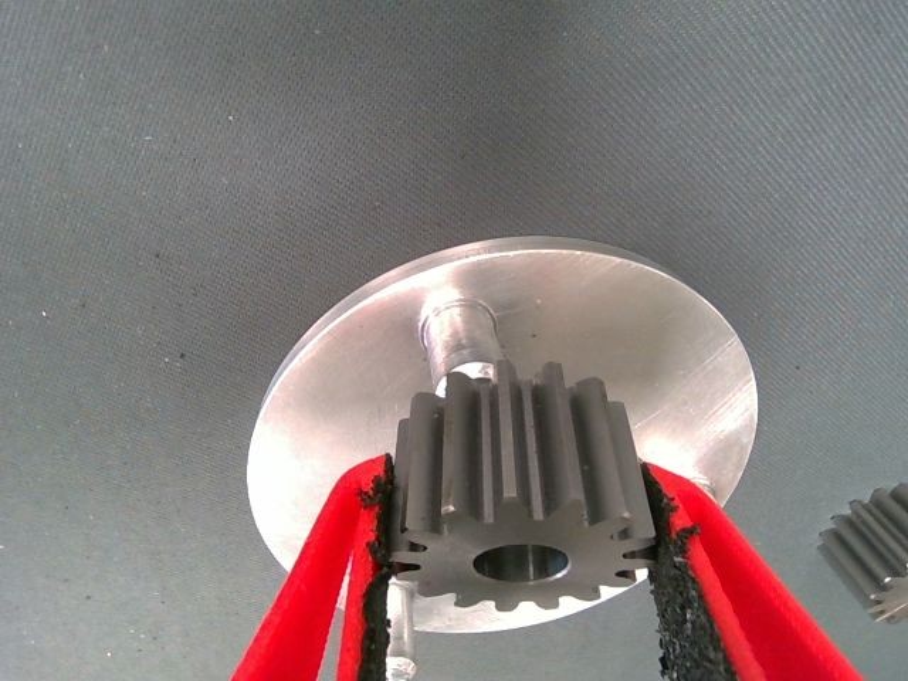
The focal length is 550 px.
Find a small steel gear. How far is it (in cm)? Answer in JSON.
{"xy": [521, 504], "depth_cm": 7.4}
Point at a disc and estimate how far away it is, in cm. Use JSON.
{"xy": [585, 305], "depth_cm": 12.2}
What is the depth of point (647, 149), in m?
0.112
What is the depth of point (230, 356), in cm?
12.2
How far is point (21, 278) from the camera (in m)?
0.106
